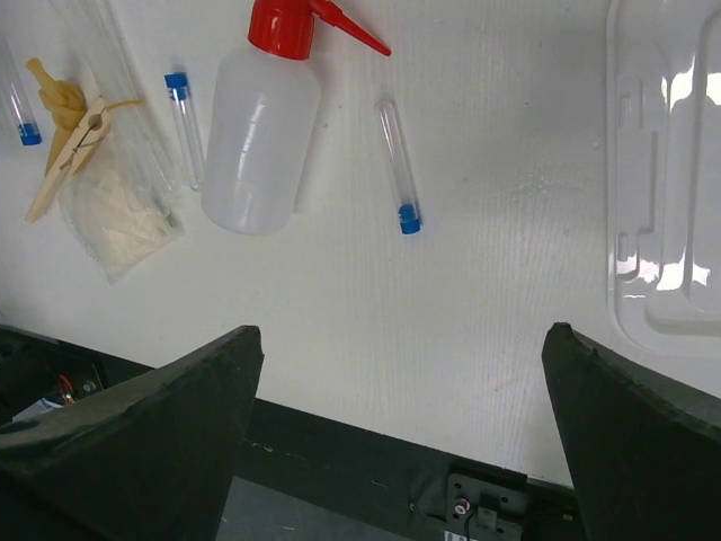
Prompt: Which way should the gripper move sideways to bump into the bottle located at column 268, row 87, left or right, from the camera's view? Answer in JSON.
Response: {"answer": "left"}

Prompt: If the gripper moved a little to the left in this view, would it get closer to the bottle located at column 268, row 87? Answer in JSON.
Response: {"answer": "yes"}

